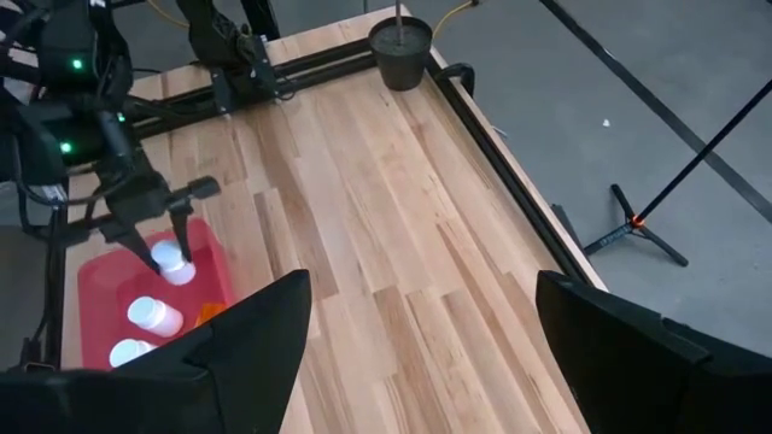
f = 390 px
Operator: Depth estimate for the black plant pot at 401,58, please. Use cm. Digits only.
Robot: 71
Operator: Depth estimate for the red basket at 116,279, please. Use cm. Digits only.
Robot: 60
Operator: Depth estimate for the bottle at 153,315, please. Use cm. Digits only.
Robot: 52
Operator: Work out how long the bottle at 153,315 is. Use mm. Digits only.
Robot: 74
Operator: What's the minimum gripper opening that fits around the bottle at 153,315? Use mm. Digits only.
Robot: 40
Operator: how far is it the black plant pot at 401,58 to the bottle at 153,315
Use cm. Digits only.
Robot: 57
